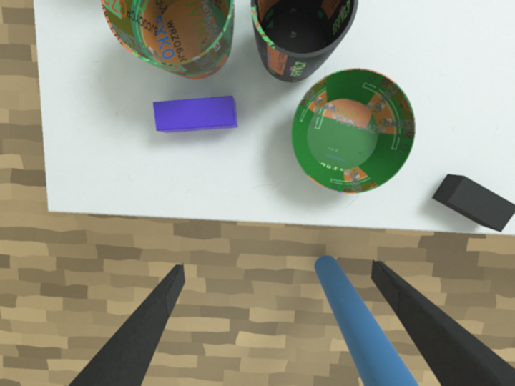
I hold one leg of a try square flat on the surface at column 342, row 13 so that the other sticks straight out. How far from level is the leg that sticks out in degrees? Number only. 1
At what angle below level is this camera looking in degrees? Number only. 81
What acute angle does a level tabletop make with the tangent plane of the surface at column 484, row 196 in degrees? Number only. 0
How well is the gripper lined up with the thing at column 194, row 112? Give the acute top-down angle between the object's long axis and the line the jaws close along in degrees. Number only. 3
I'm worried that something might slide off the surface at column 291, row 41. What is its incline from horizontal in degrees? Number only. 0
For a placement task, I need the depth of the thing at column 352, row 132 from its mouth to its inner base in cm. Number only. 3.2
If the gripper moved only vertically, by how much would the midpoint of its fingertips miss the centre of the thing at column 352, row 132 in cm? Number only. 10.8
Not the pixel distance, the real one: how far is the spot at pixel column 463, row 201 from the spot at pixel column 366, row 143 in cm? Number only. 10.4
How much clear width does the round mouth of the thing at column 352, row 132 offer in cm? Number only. 10.4
